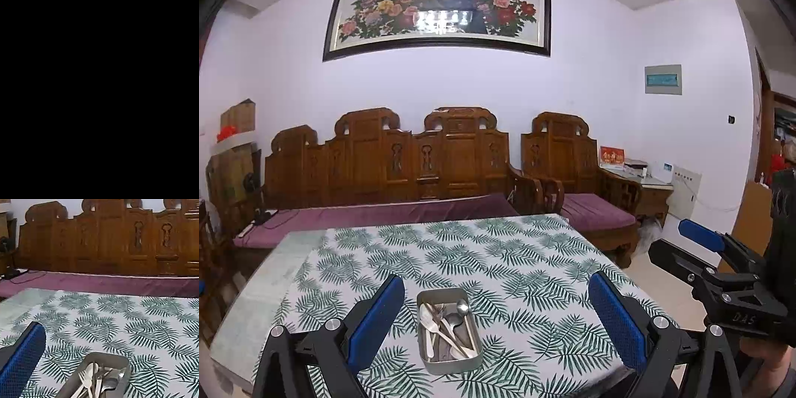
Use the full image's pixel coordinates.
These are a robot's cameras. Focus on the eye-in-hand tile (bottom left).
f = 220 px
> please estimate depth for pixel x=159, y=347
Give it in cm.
67.6 cm
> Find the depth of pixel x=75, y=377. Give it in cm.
55.7 cm
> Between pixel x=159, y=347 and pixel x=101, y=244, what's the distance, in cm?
128.5 cm
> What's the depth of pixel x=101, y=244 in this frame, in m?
1.801 m
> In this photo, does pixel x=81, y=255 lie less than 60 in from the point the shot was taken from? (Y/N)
N
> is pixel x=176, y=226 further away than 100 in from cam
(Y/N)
N
